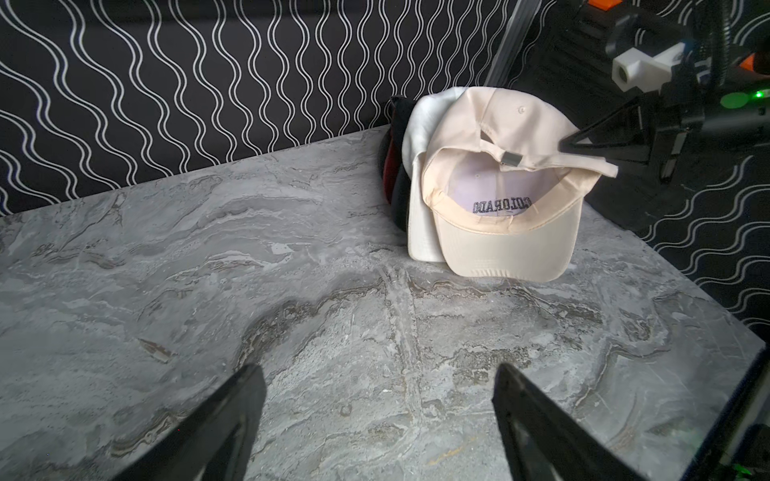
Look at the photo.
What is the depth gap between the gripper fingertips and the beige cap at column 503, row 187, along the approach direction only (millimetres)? 304mm.
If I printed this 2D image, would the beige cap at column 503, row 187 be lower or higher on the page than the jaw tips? Higher.
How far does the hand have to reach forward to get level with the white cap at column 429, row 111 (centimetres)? 34.7cm.
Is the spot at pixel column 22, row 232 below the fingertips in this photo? No.
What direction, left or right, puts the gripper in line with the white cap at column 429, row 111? Right.
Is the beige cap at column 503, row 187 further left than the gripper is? No.
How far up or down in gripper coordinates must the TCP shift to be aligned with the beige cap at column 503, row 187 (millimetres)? Down by 37mm.
